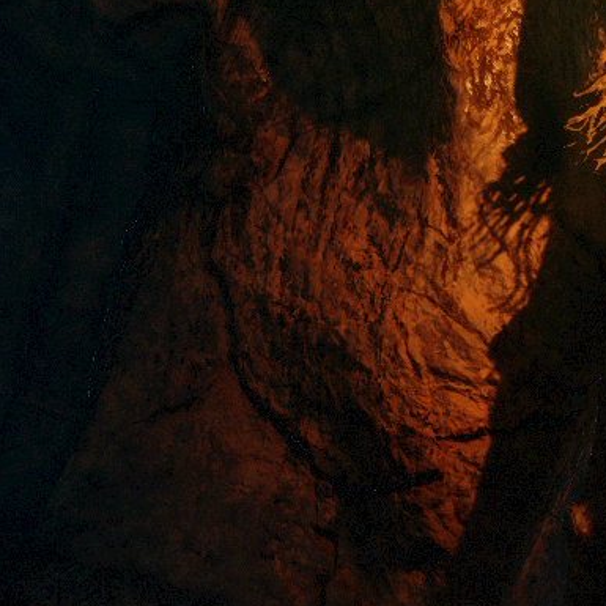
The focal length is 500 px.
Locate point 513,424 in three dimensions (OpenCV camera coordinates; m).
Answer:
(1.24, 0.72, 2.83)

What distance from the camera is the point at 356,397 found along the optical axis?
3282 millimetres

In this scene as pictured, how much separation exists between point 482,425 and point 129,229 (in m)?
4.00

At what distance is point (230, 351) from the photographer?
13.5 feet

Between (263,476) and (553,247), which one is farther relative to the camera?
(263,476)

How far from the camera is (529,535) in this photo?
2.92 meters

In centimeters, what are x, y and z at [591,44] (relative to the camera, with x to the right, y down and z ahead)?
(144, -126, 260)

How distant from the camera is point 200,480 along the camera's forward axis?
390 centimetres

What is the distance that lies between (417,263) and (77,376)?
3.61 meters

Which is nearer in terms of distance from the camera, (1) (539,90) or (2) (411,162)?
(1) (539,90)

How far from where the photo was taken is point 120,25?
4.68 meters

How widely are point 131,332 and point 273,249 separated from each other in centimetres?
157

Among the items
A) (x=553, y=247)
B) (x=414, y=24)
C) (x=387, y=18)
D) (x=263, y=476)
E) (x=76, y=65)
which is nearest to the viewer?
(x=553, y=247)

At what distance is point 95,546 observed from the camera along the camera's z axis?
371 centimetres

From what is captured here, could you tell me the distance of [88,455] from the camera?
4.13 meters

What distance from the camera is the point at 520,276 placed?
2926 mm

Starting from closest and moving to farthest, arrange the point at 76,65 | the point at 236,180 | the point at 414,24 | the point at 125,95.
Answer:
the point at 414,24, the point at 236,180, the point at 76,65, the point at 125,95

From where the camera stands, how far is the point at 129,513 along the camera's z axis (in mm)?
3819

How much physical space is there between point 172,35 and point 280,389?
10.4ft

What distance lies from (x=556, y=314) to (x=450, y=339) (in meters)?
0.60

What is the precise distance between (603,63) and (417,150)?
1.14 metres

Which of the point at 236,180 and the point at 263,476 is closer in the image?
the point at 263,476

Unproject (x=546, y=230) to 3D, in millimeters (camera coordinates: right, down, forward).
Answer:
(1407, -402, 2895)
